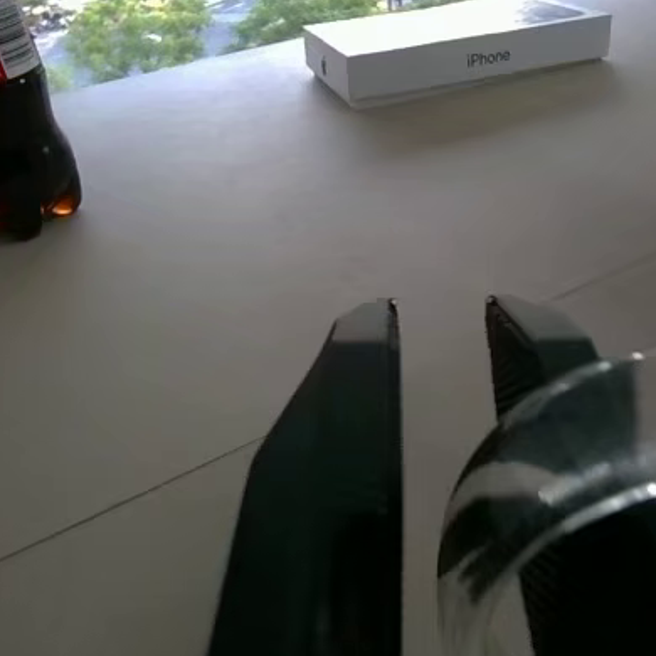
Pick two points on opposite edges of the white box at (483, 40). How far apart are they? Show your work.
Real size ≈ 19.0 cm
Edges: (311, 70), (612, 19)
Apparent size = sqrt((612 - 311)^2 + (70 - 19)^2) = 305 px
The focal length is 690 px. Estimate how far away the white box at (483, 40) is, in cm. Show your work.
Distance from the camera = focal length * real size / apparent size = 690 * 19.0 / 305 = 43.0 cm
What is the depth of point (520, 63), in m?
0.413
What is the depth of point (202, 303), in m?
0.235
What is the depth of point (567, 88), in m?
0.395
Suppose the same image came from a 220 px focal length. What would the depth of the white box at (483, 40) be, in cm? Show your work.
Distance from the camera = focal length * real size / apparent size = 220 * 19.0 / 305 = 13.7 cm
